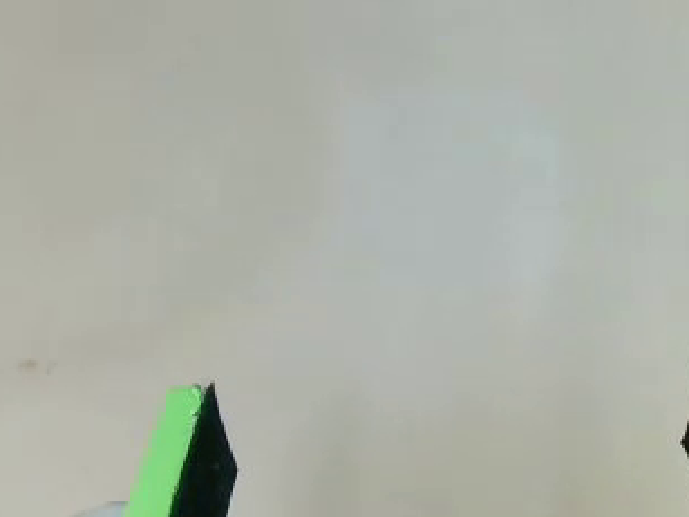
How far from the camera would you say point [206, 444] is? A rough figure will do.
around 13 centimeters

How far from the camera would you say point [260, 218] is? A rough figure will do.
around 37 centimeters

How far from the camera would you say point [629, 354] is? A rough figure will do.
around 34 centimeters

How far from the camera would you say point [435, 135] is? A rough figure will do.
around 36 centimeters

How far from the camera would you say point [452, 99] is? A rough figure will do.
around 36 centimeters

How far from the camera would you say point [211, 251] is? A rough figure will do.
around 37 centimeters

